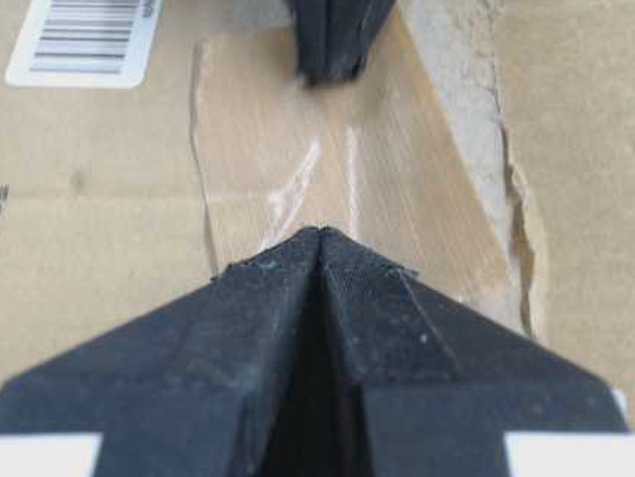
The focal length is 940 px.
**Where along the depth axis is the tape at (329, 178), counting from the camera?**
15.1 cm or so.

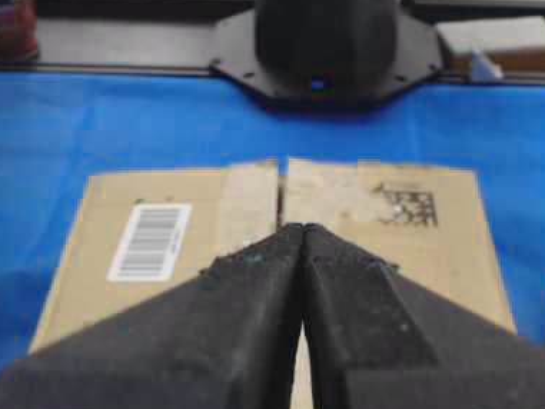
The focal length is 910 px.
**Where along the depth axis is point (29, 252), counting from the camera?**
42.6 cm or so.

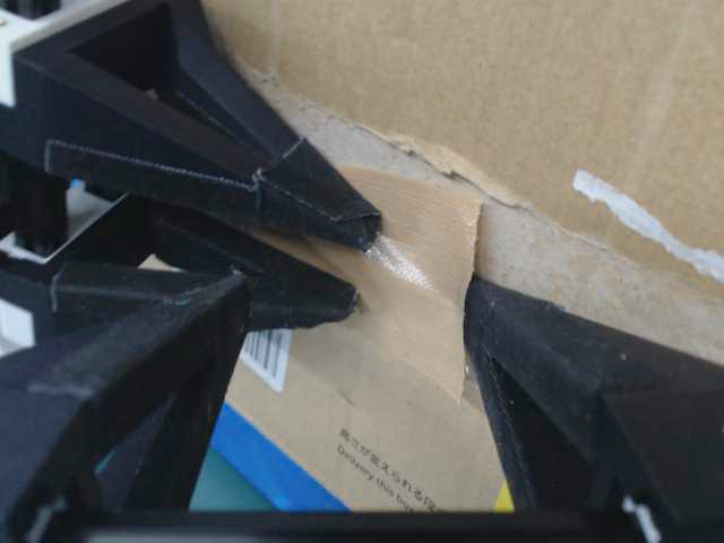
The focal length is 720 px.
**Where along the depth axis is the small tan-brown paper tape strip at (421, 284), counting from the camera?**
14.2 cm or so.

